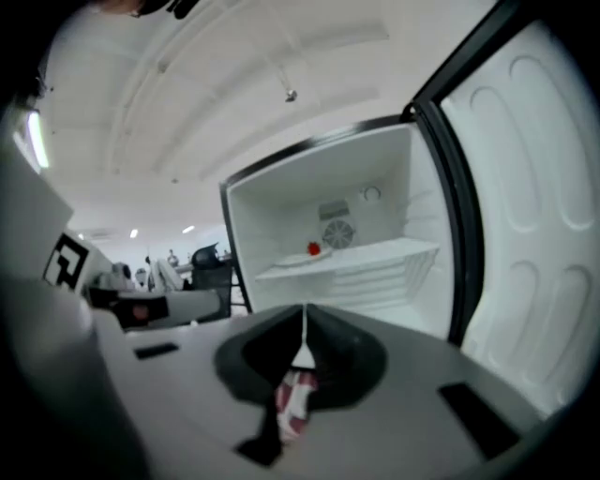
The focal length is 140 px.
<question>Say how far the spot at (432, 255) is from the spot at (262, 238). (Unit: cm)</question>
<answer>36.0 centimetres</answer>
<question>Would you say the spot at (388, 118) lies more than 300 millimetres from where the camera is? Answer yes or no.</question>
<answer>no</answer>
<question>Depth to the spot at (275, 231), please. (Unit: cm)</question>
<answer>40.3 centimetres</answer>
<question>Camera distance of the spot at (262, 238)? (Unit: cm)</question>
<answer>34.4 centimetres</answer>
